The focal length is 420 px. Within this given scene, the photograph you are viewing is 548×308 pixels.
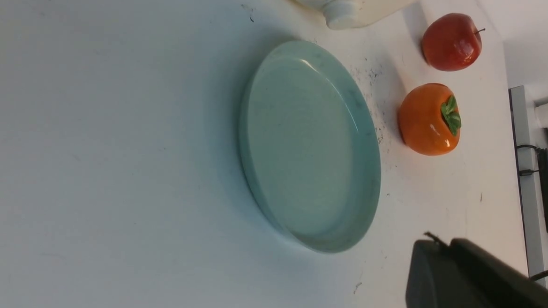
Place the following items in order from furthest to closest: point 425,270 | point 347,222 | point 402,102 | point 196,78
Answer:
point 402,102, point 347,222, point 196,78, point 425,270

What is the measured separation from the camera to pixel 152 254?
23.8 cm

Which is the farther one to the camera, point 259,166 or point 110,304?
point 259,166

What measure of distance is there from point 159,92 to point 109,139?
4.6cm

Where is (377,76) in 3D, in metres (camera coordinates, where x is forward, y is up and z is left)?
(0.479, 0.087, -0.117)

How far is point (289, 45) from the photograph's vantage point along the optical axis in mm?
343

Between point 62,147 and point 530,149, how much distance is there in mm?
1056

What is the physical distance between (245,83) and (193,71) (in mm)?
47

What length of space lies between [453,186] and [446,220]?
0.203 ft

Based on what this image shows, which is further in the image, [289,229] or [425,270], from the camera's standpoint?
[289,229]

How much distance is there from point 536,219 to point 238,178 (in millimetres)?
890

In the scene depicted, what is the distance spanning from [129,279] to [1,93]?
110 millimetres

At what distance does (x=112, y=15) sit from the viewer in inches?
9.74

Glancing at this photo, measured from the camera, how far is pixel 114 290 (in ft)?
0.720

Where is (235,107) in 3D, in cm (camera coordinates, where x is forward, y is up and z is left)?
(30.5, 3.4, 2.8)

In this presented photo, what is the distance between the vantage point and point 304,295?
0.325m

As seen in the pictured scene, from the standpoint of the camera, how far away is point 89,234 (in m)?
0.215

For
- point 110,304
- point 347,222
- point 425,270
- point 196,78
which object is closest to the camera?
point 425,270

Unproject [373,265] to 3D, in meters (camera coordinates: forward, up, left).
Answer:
(0.404, -0.107, -0.095)

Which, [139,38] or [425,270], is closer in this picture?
[425,270]

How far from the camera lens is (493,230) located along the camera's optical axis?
2.297 ft

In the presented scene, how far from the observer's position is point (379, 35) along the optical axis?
502 millimetres

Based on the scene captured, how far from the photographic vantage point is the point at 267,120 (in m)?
0.320
